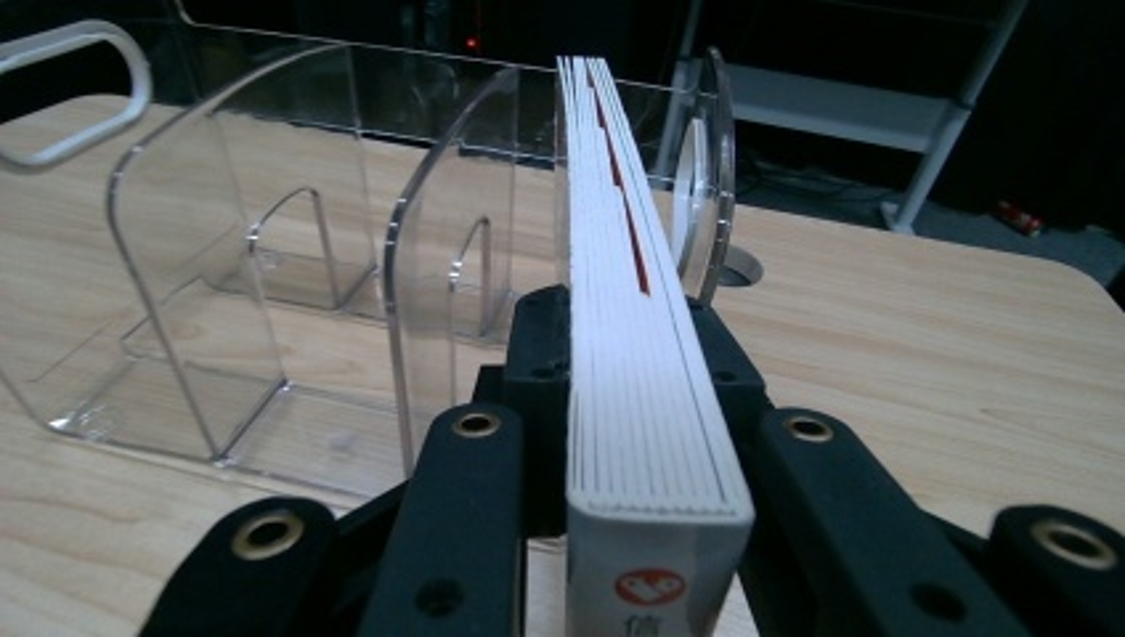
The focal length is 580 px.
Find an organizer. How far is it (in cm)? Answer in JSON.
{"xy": [279, 240], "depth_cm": 34.0}
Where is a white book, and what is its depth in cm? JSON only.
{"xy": [659, 495], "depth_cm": 6.0}
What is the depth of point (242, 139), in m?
0.200
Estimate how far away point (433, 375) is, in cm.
19.8
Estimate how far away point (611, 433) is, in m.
0.066
